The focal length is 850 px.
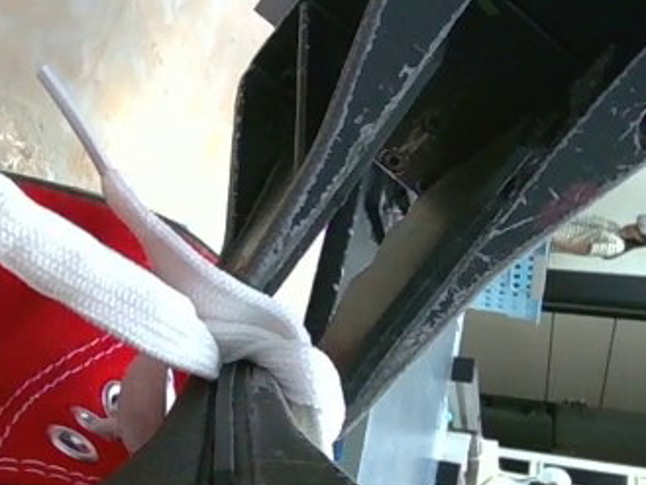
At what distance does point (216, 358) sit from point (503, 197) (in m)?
0.06

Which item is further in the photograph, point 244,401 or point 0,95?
point 0,95

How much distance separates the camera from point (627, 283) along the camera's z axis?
458.7 cm

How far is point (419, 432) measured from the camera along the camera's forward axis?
0.77 meters

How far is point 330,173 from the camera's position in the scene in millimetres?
142

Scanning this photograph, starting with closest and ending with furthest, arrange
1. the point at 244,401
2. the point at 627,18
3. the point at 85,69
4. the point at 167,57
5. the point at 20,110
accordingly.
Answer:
the point at 244,401
the point at 627,18
the point at 20,110
the point at 85,69
the point at 167,57

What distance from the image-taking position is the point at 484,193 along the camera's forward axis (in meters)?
0.15

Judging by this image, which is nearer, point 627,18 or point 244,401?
point 244,401

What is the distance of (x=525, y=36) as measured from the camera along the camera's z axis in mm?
160

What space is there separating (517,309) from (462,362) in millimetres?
118

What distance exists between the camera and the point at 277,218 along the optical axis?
143 millimetres

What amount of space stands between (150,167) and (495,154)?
10.7 cm

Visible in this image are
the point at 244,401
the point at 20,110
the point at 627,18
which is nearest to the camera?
the point at 244,401

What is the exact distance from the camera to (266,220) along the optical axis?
0.15 m

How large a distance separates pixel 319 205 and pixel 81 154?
82 millimetres

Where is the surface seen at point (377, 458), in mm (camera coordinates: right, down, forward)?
(36, 149, 586)

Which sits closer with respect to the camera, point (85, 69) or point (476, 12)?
point (476, 12)

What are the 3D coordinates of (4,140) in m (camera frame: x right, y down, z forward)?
(-0.066, -0.021, 0.170)

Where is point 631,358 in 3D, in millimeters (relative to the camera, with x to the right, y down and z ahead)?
(1602, 613, 4631)

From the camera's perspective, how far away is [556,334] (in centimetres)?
474.3

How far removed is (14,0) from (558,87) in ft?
0.36

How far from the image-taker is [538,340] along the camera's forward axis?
189.22 inches

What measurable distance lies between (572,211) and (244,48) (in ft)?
0.57
